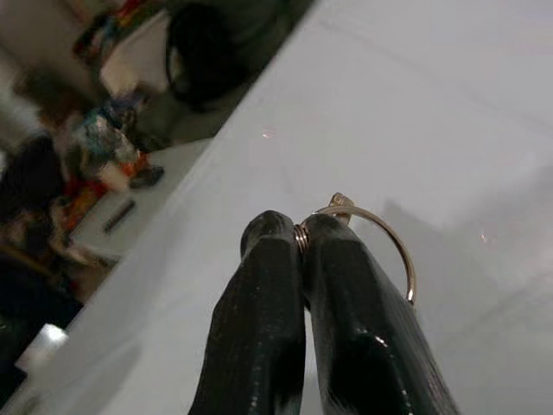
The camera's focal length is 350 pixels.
> Determine whether pixel [42, 358] or pixel [169, 293] is closer to the camera.
1. pixel [42, 358] 2. pixel [169, 293]
2
> Camera-to-pixel [279, 160] range?
1. 0.053 metres 2. 0.257 metres 3. 0.117 metres
2
> camera to pixel [419, 70] distance pls
1. 0.455 metres 2. 0.230 metres
2
> How far does the camera sit from pixel [350, 256]?
1. 0.101 metres 2. 0.142 metres 3. 0.072 metres
3
> Please report the distance between the lens and pixel [275, 298].
1. 0.064 metres 2. 0.041 metres 3. 0.026 metres
1
